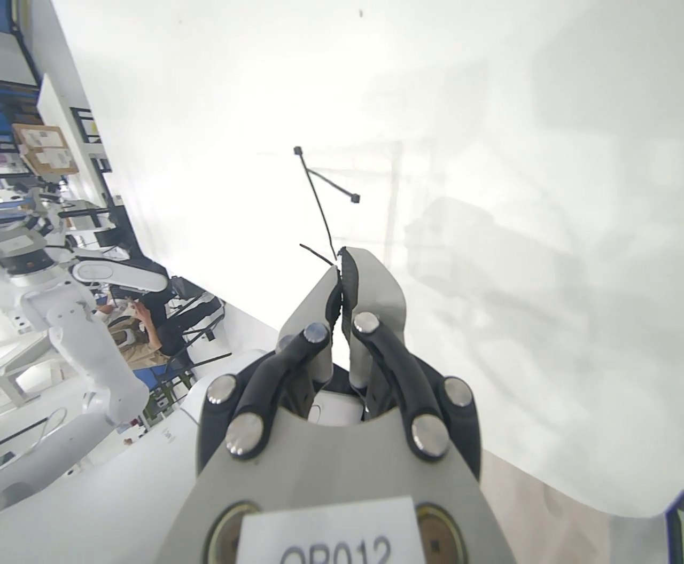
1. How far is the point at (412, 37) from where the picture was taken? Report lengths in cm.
13.0 centimetres.
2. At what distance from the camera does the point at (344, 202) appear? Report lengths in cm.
19.4 centimetres.
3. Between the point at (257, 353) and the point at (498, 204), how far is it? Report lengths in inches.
24.3 inches.
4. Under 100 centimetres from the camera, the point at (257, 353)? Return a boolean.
True
